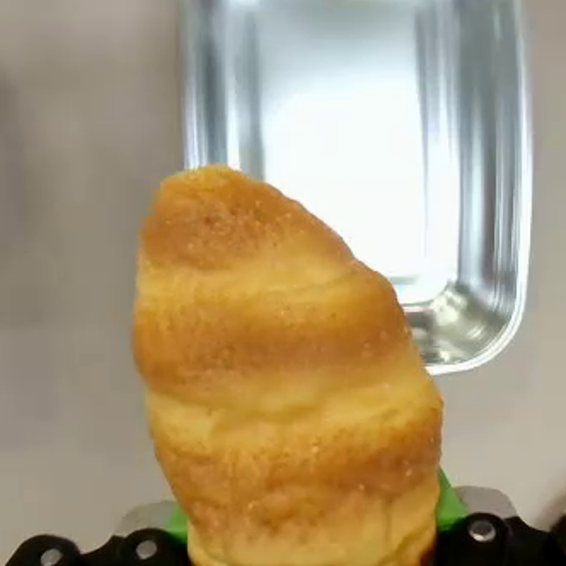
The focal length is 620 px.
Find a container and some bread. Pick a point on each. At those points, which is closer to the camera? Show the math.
Container: at (355, 58), depth ≈ 25.8 cm
Bread: at (294, 399), depth ≈ 9.7 cm
Comparison: 9.7 < 25.8
Closer: bread
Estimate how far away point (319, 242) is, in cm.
10.2
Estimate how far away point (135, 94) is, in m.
0.26
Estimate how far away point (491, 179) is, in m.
0.24
